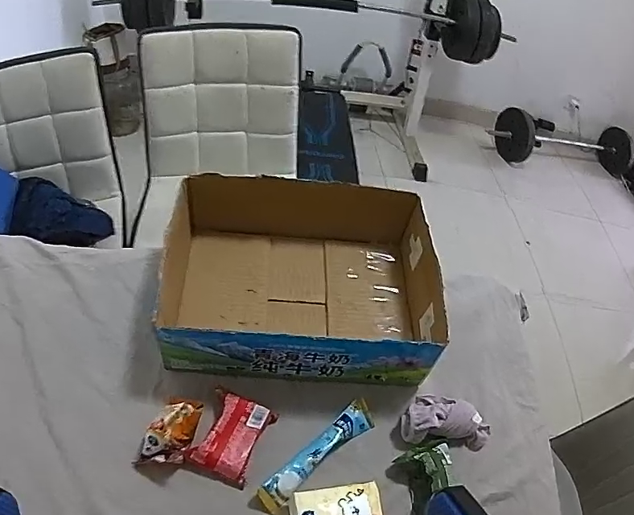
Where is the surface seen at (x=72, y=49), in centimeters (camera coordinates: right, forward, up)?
(-47.4, 87.0, 45.4)

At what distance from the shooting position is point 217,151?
1.108m

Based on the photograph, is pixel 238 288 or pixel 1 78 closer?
pixel 238 288

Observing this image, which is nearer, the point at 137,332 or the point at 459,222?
the point at 137,332

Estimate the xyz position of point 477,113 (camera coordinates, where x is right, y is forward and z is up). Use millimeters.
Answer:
(832, 2362, 744)

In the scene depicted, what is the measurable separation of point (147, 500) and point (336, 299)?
321 millimetres

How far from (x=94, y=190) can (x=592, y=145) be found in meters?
2.463

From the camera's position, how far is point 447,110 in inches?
92.73

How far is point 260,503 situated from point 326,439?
0.313ft

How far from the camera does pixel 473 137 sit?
234.2 cm

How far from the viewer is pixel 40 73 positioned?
2.785 feet

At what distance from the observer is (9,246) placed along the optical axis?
1.972 feet

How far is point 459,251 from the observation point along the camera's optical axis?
1769mm

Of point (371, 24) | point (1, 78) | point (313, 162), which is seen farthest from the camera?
point (371, 24)

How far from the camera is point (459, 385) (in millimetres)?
558

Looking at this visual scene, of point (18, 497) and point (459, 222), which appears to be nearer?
point (18, 497)

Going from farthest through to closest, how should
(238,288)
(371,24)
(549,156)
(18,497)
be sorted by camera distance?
1. (549,156)
2. (371,24)
3. (238,288)
4. (18,497)

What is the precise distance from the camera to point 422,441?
50.7 centimetres

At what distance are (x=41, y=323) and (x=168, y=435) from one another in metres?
0.228

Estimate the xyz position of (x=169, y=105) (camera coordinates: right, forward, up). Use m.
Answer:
(-0.309, 1.020, 0.343)

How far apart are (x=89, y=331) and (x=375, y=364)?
330 mm

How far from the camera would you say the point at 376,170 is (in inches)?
79.55

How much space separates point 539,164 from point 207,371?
2262 millimetres
